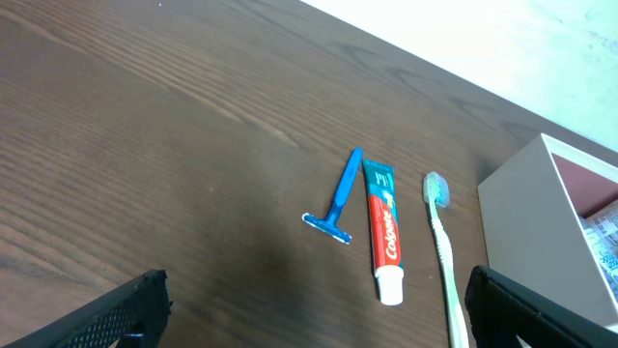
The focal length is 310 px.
1. Which is nearer the right edge of the frame, the blue razor at 324,225 or the toothbrush at 436,196?
The toothbrush.
2. After rotating the image a quarter turn to the right, would the toothbrush at 436,196 sit above or below the blue razor at 324,225?
Below.
3. A scan reads the image's pixels row by row starting from the bottom. Which does it reach first, the blue razor at 324,225 or the toothpaste tube at 379,172?
The blue razor.
